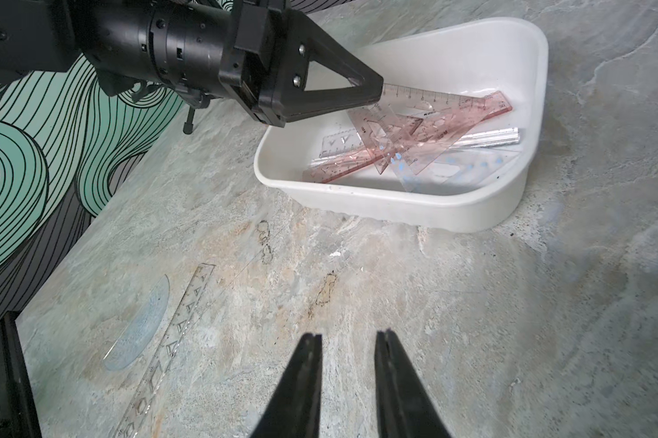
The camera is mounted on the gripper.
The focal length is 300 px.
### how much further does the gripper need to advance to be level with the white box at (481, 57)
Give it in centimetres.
Roughly 21.7 cm.

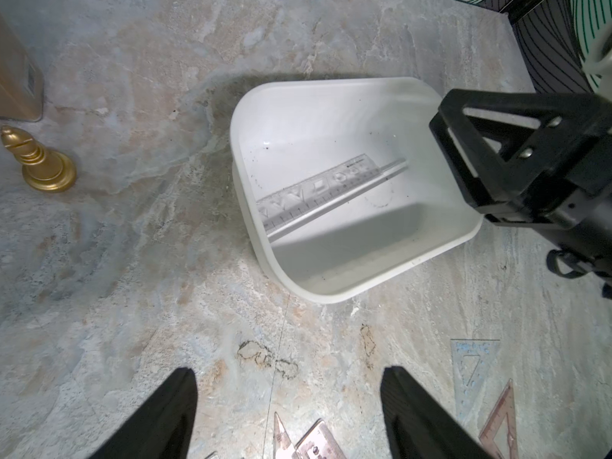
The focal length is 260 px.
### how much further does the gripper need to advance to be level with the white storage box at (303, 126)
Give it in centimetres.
Roughly 21.8 cm.

